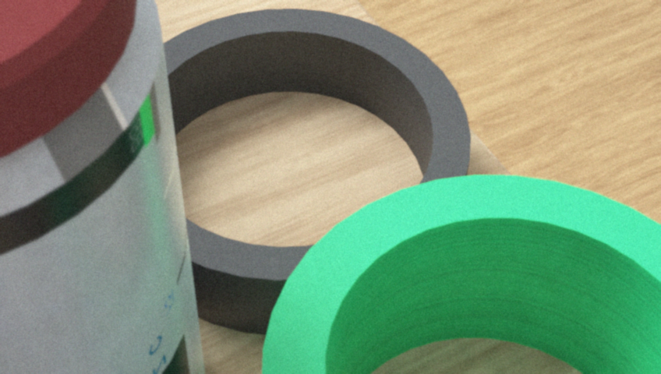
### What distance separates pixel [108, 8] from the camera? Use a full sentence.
From the viewpoint of this photo, pixel [108, 8] is 14.8 cm away.

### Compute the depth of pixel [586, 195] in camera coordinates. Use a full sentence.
The camera is separated from pixel [586, 195] by 24.4 cm.

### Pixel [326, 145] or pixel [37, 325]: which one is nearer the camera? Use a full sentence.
Comparing pixel [326, 145] with pixel [37, 325], the nearer to the camera is pixel [37, 325].

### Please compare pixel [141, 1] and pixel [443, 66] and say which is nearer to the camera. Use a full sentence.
Weighing pixel [141, 1] against pixel [443, 66] for camera distance, the nearer is pixel [141, 1].

